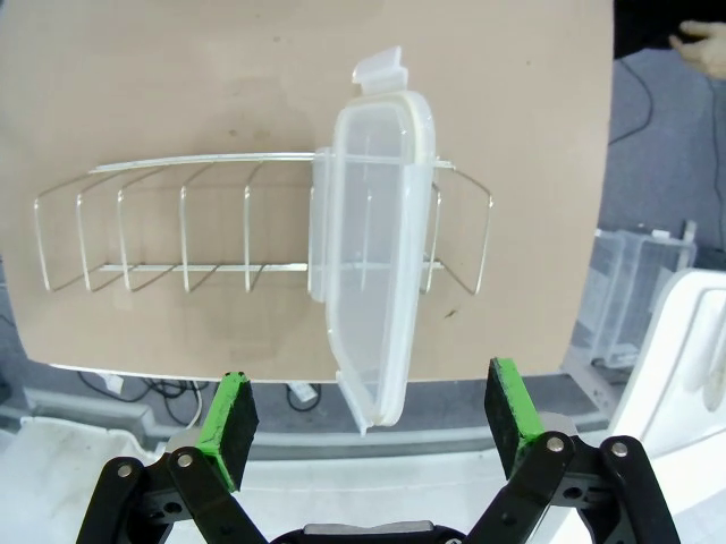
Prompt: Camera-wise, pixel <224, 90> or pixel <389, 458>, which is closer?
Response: pixel <224, 90>

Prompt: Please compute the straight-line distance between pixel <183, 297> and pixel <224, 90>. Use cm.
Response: 17.9

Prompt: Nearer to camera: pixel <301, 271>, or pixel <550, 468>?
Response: pixel <550, 468>

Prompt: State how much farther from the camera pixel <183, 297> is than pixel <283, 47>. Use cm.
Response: 6.1

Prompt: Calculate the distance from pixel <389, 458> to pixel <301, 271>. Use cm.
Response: 146.6

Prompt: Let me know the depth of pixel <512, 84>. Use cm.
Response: 30.6

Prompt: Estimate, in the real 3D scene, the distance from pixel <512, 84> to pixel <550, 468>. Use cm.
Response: 31.7

